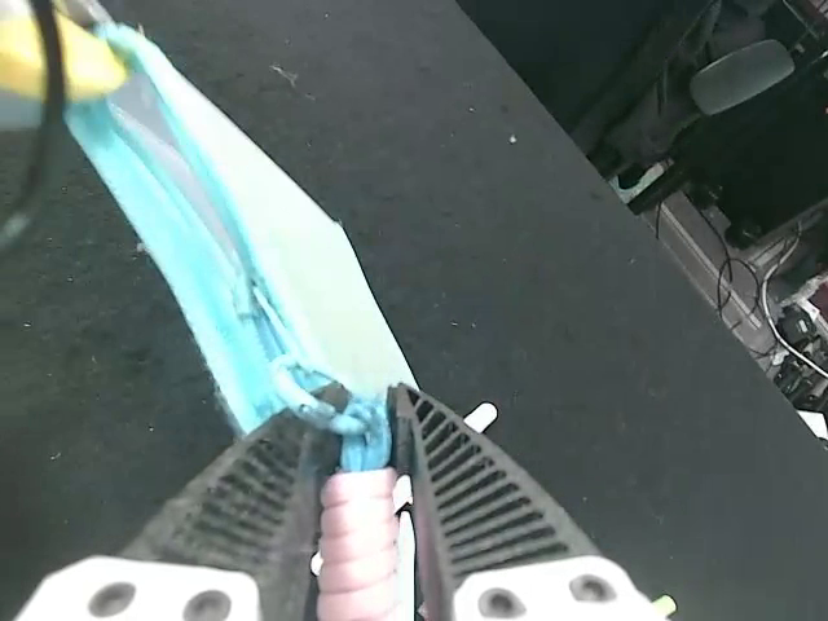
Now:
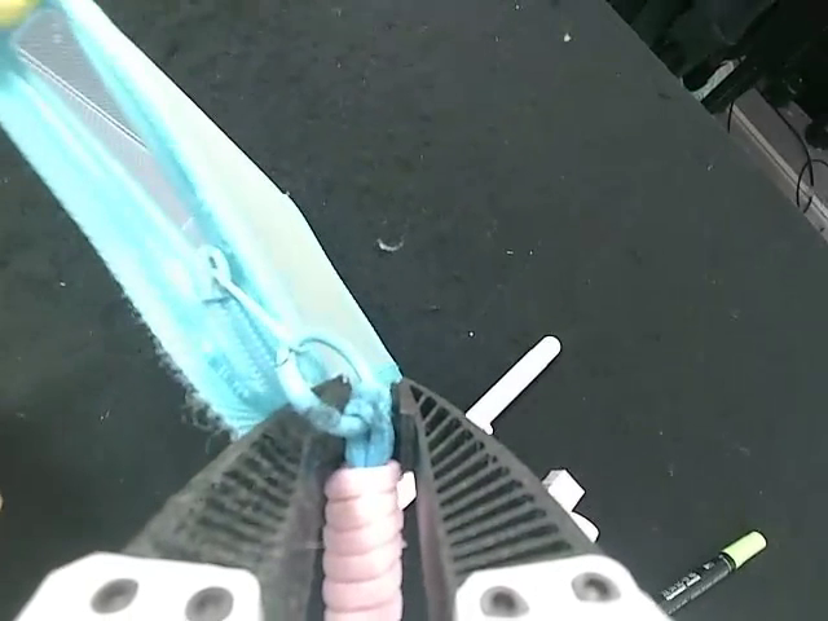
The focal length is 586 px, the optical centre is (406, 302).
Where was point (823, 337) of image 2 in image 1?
[728, 417]
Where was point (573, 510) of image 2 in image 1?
hidden
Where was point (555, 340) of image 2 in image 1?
[492, 407]
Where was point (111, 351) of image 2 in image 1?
[69, 393]
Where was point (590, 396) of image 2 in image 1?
[522, 461]
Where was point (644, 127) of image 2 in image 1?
[577, 221]
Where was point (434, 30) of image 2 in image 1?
[397, 122]
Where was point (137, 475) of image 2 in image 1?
[83, 518]
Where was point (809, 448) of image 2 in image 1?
[716, 519]
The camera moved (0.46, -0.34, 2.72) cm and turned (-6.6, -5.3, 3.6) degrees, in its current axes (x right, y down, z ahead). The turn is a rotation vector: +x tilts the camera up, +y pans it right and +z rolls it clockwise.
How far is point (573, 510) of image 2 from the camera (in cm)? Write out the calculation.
Same point in image 1: hidden, so can't triangulate
Depth: about 31.5 cm
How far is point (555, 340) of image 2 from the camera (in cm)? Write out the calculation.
Same point in image 1: (492, 407)
Lens distortion: small
With the camera's turn undone = (492, 407) rotated by (6.6, 5.3, -3.6) degrees = (551, 332)
Disparity in y = 332 - 340 = -8 px, too small to triangulate
Depth: about 33.1 cm
